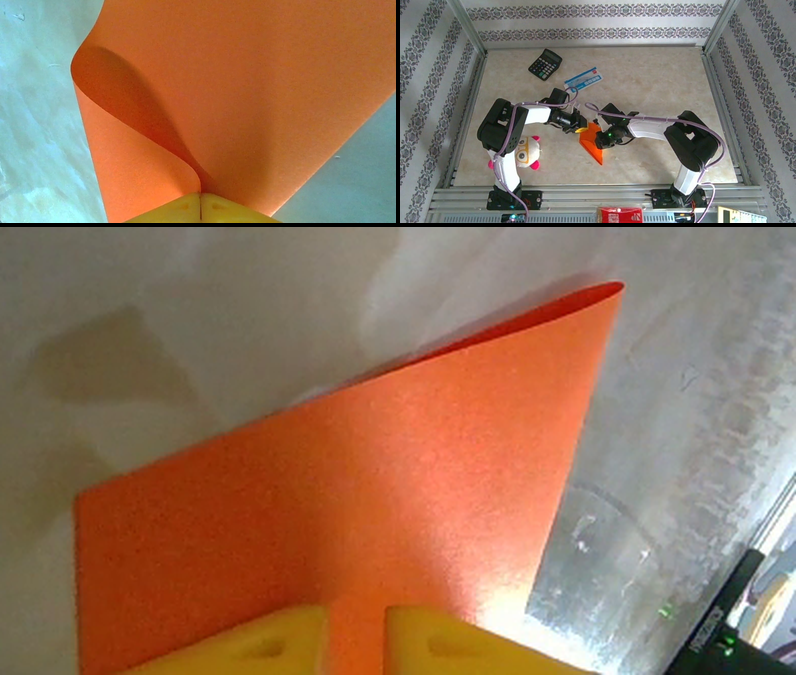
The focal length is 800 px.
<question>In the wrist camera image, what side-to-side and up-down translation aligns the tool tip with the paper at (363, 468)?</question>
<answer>0.1 cm to the right, then 1.9 cm up</answer>
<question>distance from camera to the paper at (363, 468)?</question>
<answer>9.2 cm</answer>
